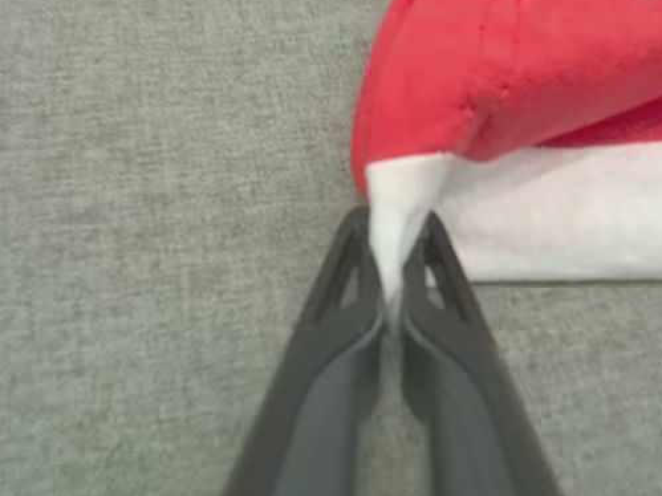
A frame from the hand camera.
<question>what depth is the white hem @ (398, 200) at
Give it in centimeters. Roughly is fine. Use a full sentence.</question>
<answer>The range from the camera to the white hem @ (398, 200) is 10 cm.</answer>
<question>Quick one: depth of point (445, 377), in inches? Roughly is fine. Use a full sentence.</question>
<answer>Relative to the camera, point (445, 377) sits at a depth of 3 in.</answer>
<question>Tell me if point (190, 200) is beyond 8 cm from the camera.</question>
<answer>Yes</answer>
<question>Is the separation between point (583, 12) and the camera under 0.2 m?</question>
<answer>Yes</answer>
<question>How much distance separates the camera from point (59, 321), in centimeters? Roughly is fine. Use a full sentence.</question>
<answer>The depth of point (59, 321) is 10 cm.</answer>
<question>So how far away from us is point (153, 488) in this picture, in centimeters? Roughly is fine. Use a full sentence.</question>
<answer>The estimated depth of point (153, 488) from the camera is 9 cm.</answer>
